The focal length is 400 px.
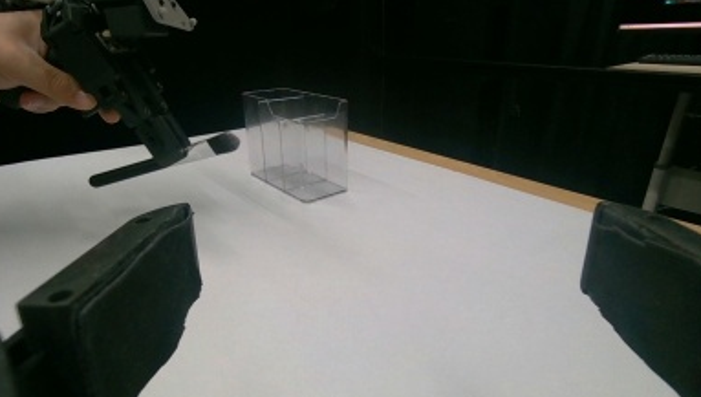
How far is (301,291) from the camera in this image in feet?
0.908

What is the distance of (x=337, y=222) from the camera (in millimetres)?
376

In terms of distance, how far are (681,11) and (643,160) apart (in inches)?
28.85

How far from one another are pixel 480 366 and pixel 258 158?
13.29 inches

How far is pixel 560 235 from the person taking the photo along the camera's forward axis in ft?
1.159

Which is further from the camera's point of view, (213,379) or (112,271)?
(213,379)

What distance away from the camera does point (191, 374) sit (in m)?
0.210

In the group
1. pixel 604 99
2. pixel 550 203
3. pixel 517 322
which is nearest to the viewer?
pixel 517 322

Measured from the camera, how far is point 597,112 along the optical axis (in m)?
1.638

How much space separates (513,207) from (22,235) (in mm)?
457

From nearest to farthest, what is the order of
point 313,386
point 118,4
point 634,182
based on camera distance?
point 313,386 → point 118,4 → point 634,182

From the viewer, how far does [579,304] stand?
26.4 centimetres

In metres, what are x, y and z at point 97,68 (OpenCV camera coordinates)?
(-0.184, -0.095, 0.287)

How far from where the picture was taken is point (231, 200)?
16.62 inches

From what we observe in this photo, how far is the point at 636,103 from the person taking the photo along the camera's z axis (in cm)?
166.6

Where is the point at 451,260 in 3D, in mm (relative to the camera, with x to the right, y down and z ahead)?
(80, 49, 315)

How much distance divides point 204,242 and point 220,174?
168 millimetres

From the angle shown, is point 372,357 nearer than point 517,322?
Yes

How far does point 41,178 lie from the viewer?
0.467m

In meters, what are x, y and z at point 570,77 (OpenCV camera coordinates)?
(0.572, -0.315, 1.021)

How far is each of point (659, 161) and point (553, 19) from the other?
62.0cm

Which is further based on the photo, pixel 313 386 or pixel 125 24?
pixel 125 24

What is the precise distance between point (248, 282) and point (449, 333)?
14.3 cm
